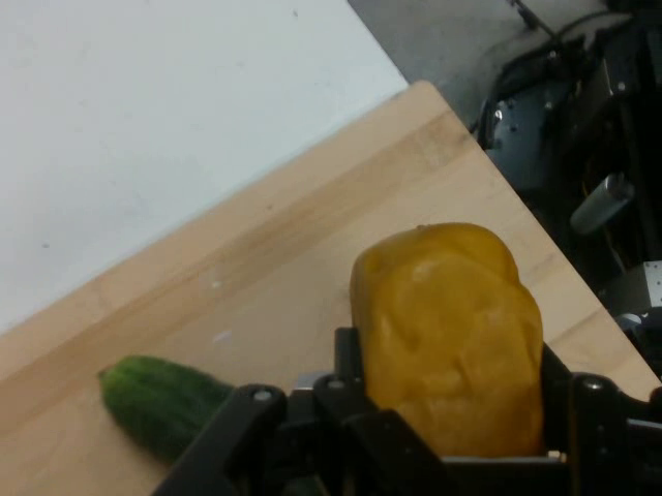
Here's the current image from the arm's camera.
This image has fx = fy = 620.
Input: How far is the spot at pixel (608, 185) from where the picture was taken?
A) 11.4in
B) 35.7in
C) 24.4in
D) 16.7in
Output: C)
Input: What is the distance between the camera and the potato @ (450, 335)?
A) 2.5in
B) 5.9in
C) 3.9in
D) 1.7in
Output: B)
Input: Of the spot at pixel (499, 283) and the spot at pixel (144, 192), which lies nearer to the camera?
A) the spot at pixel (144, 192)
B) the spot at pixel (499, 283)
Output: B)
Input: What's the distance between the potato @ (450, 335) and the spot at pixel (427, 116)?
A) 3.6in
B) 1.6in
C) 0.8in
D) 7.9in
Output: D)
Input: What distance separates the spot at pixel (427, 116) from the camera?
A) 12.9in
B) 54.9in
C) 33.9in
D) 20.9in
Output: A)
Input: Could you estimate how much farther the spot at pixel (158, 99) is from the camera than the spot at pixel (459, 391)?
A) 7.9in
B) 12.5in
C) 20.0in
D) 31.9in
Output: A)
